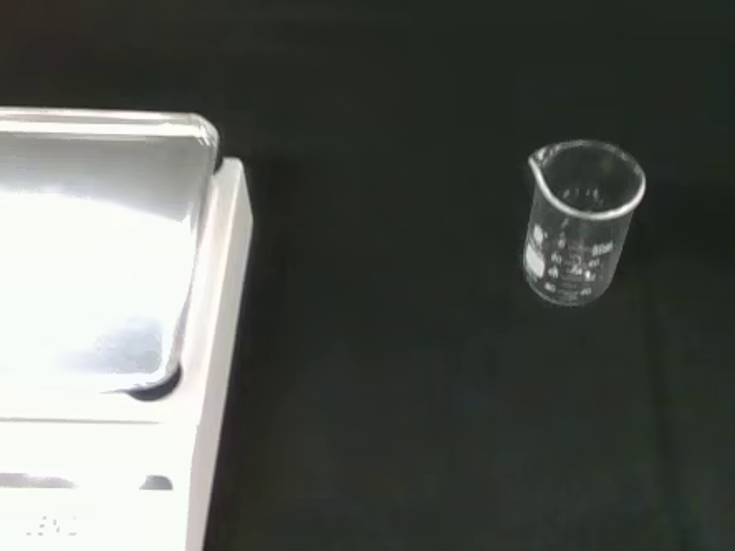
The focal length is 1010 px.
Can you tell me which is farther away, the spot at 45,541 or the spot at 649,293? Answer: The spot at 649,293
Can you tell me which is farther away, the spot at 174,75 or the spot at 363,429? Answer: The spot at 174,75
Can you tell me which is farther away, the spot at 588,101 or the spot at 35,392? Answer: The spot at 588,101
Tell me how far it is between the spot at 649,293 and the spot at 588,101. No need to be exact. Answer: 15 cm
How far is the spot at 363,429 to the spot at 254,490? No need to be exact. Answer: 6 cm
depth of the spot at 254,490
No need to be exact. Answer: 47 cm
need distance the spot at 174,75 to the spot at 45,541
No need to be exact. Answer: 33 cm
